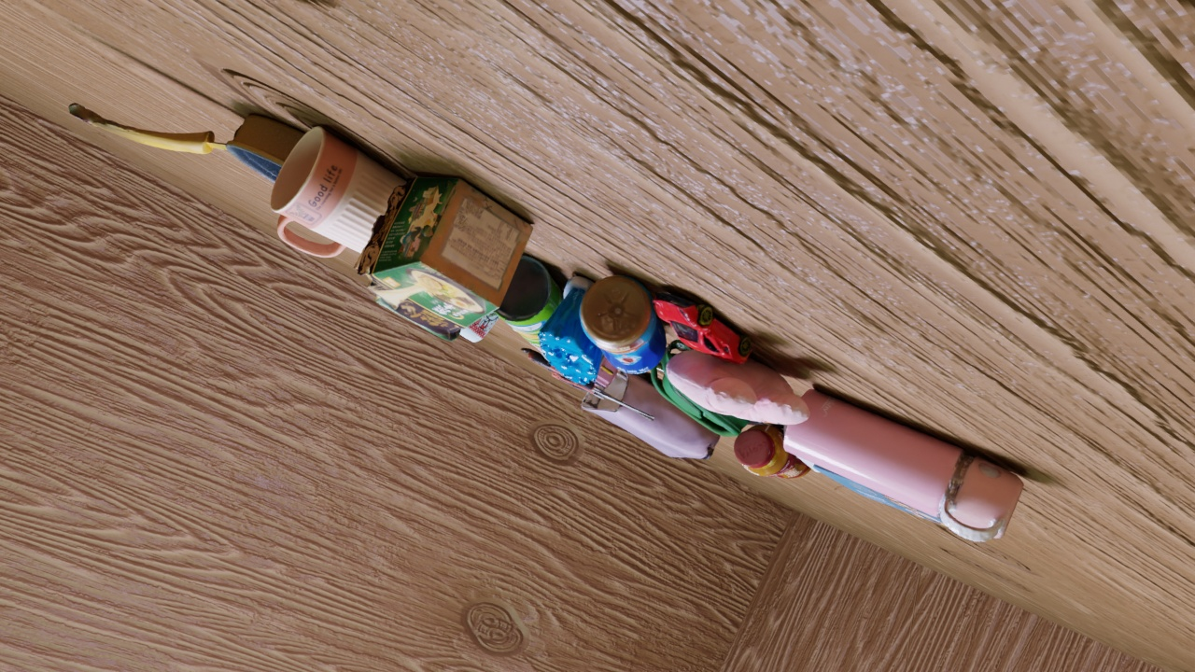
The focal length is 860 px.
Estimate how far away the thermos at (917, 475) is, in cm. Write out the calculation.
Opposite edges: (787, 425), (1009, 522)
Physical span across the view: about 21.5 cm
Span in pixels = sqrt((1009 - 787)^2 + (522 - 425)^2) = 242 px
Distance from the camera = focal length * physical span / span in pixels = 860 * 21.5 / 242 = 76.4 cm
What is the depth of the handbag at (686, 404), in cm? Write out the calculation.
Opposite edges: (669, 344), (741, 431)
Physical span across the view: about 12.2 cm
Span in pixels = sqrt((741 - 669)^2 + (431 - 344)^2) = 113 px
Distance from the camera = focal length * physical span / span in pixels = 860 * 12.2 / 113 = 92.8 cm
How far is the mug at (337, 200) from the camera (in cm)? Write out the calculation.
Opposite edges: (354, 148), (292, 248)
Physical span across the view: about 10.7 cm
Span in pixels = sqrt((354 - 292)^2 + (248 - 148)^2) = 118 px
Distance from the camera = focal length * physical span / span in pixels = 860 * 10.7 / 118 = 78.0 cm
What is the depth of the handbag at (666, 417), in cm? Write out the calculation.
Opposite edges: (599, 388), (713, 451)
Physical span across the view: about 21.5 cm
Span in pixels = sqrt((713 - 599)^2 + (451 - 388)^2) = 130 px
Distance from the camera = focal length * physical span / span in pixels = 860 * 21.5 / 130 = 142.2 cm
